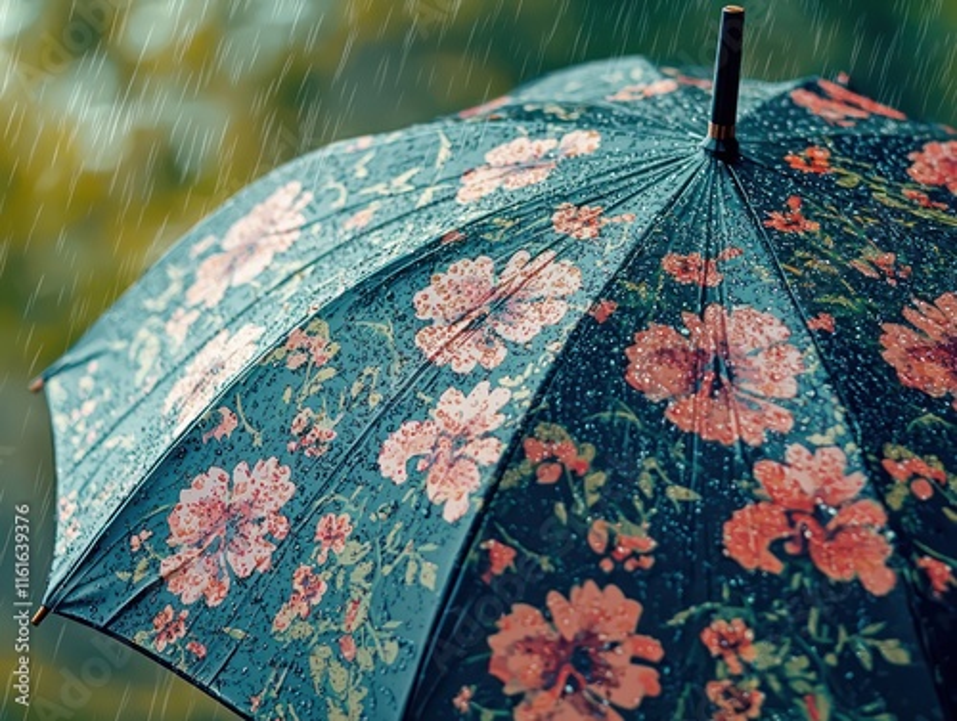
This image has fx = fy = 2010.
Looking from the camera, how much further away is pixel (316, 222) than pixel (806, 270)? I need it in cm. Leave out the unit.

16.5

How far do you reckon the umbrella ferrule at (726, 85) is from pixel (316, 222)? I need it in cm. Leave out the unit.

28.1

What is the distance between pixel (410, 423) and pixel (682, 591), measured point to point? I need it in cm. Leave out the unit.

17.6

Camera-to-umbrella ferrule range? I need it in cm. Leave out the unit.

112.4

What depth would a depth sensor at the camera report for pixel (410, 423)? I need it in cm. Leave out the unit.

106.2

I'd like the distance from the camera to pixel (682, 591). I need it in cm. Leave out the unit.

98.5

